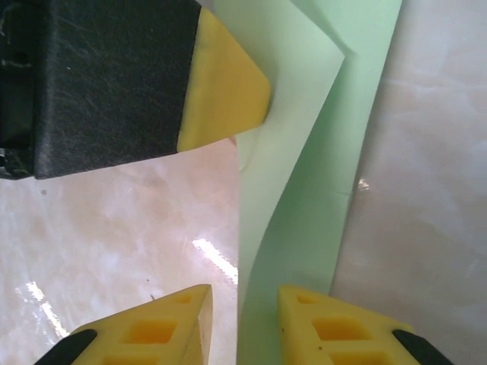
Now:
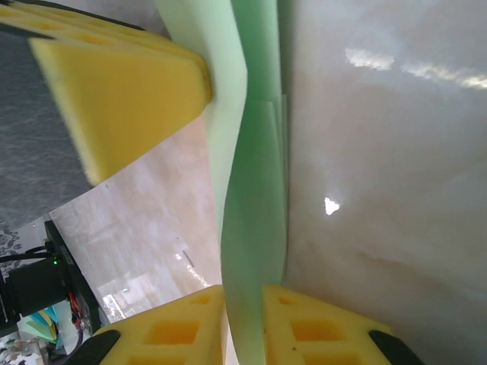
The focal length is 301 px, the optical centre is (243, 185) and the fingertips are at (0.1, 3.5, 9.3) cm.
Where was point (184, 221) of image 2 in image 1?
[165, 266]
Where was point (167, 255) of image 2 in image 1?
[121, 295]
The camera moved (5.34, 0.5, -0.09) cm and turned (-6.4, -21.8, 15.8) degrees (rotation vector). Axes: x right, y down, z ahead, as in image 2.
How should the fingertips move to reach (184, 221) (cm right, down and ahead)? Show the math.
In image 1: (165, 266)
Lens distortion: small
Without the rotation = (165, 266) rotated by (6.4, 21.8, -15.8) degrees = (300, 232)
Parallax in x = 300 − 184 = 116 px
Pixels from centre = 300 − 243 = 57 px
Depth = (focal length × move right − pixels from centre × move ahead) / parallax = (301 × 5.34 − 57 × (-0.09)) / 116 = (1607.34 − (-5.13)) / 116 = 1612.47 / 116 = 13.9 cm
Right of the camera = (x − centre x) × depth / focal length = (184 − 243) × 13.9 / 301 = -2.7 cm
Down from the camera = (y − centre y) × depth / focal length = (221 − 185) × 13.9 / 301 = 1.7 cm
Offset = (right, down, depth) − fingertips = (-2.7, 1.7, 13.9) − (0.1, 3.5, 9.3) = (-2.8, -1.8, 4.6) cm
If I closed now, would that point be between the fingertips? no
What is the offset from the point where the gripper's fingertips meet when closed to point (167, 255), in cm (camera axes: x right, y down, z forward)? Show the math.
In image 1: (121, 295)
Lens distortion: small
Without the rotation = (121, 295) rotated by (6.4, 21.8, -15.8) degrees = (269, 264)
Parallax in x = 269 − 167 = 102 px
Pixels from centre = 269 − 243 = 26 px
Depth = (focal length × move right − pixels from centre × move ahead) / parallax = (301 × 5.34 − 26 × (-0.09)) / 102 = (1607.34 − (-2.34)) / 102 = 1609.68 / 102 = 15.8 cm
Right of the camera = (x − centre x) × depth / focal length = (167 − 243) × 15.8 / 301 = -4.0 cm
Down from the camera = (y − centre y) × depth / focal length = (255 − 185) × 15.8 / 301 = 3.7 cm
Offset = (right, down, depth) − fingertips = (-4.0, 3.7, 15.8) − (0.1, 3.5, 9.3) = (-4.1, 0.2, 6.5) cm
If I closed now, would that point be between the fingertips? no
